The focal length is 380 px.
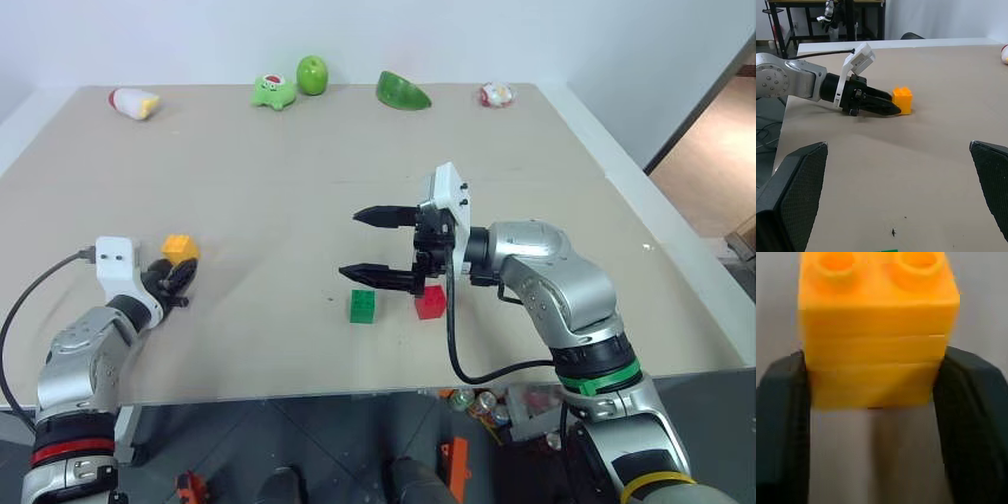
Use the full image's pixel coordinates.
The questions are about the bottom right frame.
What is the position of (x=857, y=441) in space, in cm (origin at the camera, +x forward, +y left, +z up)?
(9.3, 0.6, -1.5)

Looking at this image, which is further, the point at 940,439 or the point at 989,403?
the point at 940,439

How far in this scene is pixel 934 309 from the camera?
7.7cm

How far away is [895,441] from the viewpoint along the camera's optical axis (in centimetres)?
9.4

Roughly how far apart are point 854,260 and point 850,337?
0.016 metres

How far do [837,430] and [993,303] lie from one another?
0.227 ft

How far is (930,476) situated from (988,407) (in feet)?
0.092

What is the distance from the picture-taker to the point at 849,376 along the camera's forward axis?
91mm

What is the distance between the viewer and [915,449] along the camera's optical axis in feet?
0.308

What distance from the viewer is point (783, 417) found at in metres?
0.067

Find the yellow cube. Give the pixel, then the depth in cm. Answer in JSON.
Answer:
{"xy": [875, 316], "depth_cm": 7.7}

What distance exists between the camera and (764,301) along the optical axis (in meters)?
0.118

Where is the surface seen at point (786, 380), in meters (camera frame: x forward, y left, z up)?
(0.076, 0.019, -0.001)

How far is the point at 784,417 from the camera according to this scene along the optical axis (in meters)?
0.068

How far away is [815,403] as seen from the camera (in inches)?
3.74

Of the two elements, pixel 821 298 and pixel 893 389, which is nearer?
pixel 821 298

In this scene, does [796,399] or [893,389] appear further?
[893,389]
